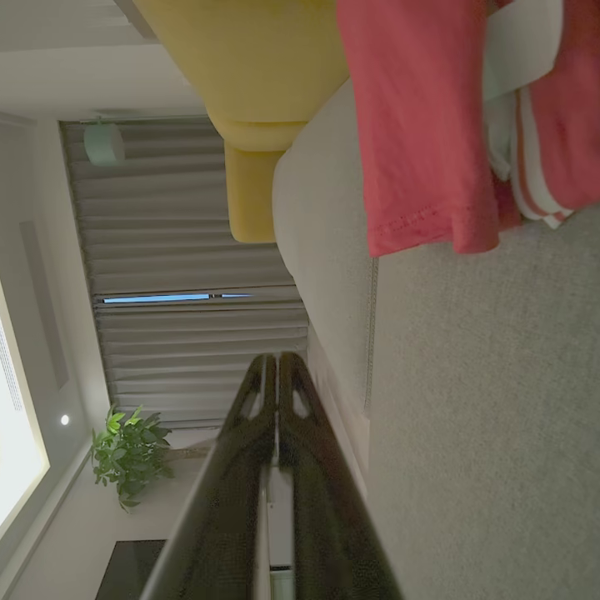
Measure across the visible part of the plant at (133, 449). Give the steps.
True span ≈ 67.2 cm
Edges: (96, 479), (161, 427)
Span in pixels = √((161 − 96)² + (479 − 427)²) = 83 px
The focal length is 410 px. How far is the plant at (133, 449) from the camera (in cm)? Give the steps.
Depth = focal length × true span ÷ span in pixels = 410 × 67.2 ÷ 83 = 332.0 cm
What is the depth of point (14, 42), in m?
1.517
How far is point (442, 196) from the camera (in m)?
0.191
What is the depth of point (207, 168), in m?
3.502
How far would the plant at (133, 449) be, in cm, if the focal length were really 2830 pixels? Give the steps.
Depth = focal length × true span ÷ span in pixels = 2830 × 67.2 ÷ 83 = 2291.3 cm
